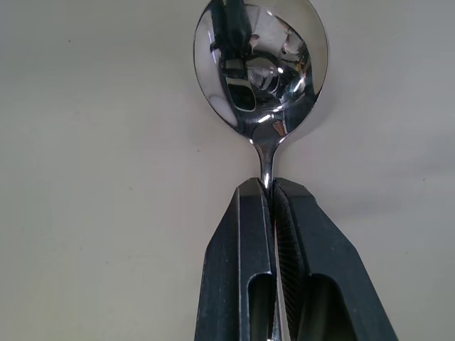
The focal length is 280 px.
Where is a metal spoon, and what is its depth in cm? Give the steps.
Location: (261, 50)
Edge pixels: (207, 100), (316, 100)
Size in pixels = 316 - 207 = 109 px
Physical size ≈ 3.8 cm
Depth = focal length × physical size / size in pixels = 280 × 3.8 / 109 = 9.8 cm
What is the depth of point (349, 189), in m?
0.102
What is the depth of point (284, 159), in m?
0.102
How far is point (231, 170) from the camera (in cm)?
10.3
